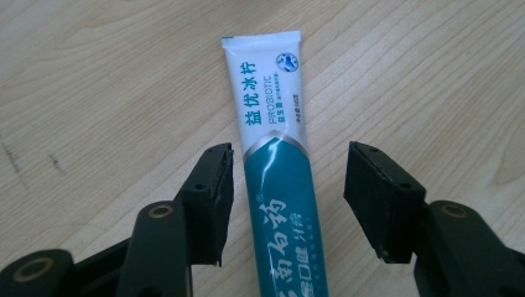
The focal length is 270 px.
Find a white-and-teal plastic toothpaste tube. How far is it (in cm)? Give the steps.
Pixel: (263, 57)
Edge pixels: (245, 170), (308, 163)
Span in pixels = √((308 − 245)² + (170 − 163)²) = 63 px
Actual span ≈ 3.2 cm
Distance from the camera = focal length × actual span ÷ span in pixels = 270 × 3.2 ÷ 63 = 13.7 cm
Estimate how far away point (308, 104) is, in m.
0.156
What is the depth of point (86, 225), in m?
0.150
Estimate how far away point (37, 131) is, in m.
0.161
